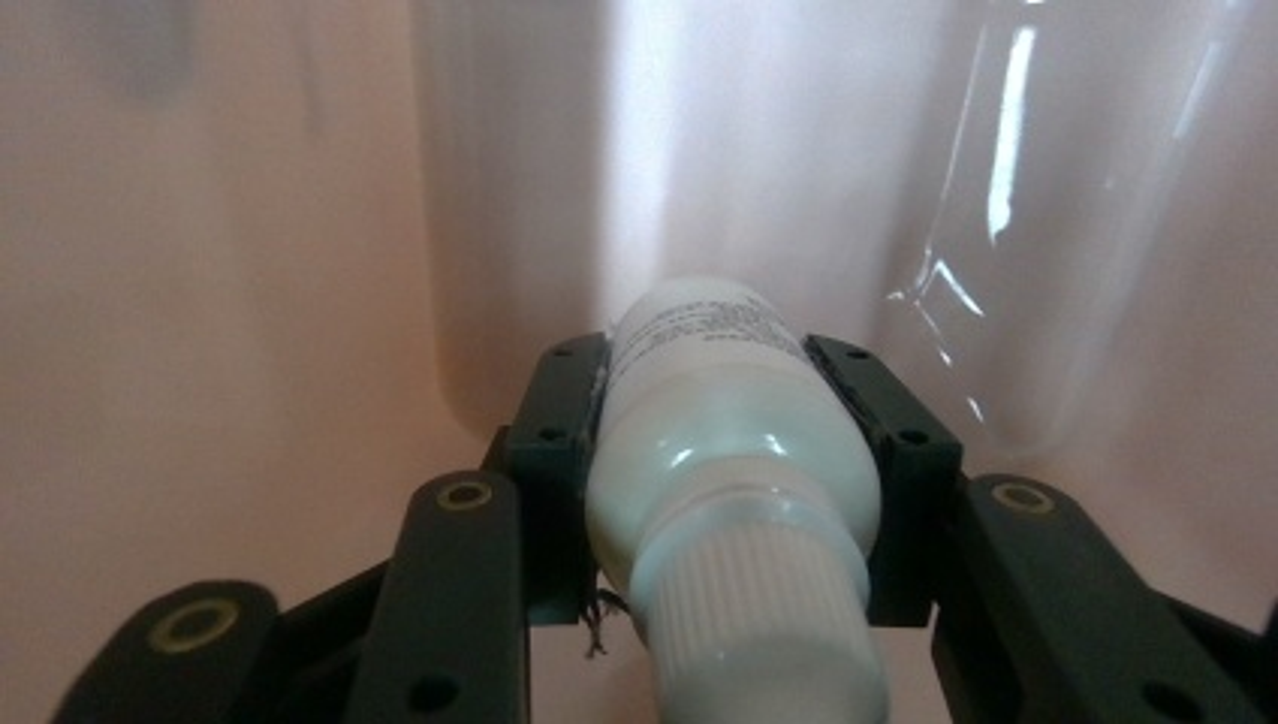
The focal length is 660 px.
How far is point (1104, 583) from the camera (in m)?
0.061
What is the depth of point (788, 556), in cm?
6.2
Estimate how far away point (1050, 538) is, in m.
0.066
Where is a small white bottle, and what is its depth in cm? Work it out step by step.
Position in the image: (733, 478)
Endpoints: (589, 507), (878, 496)
Size in pixels = √((878 − 589)² + (507 − 496)²) = 289 px
Physical size ≈ 3.3 cm
Depth = focal length × physical size ÷ size in pixels = 660 × 3.3 ÷ 289 = 7.5 cm
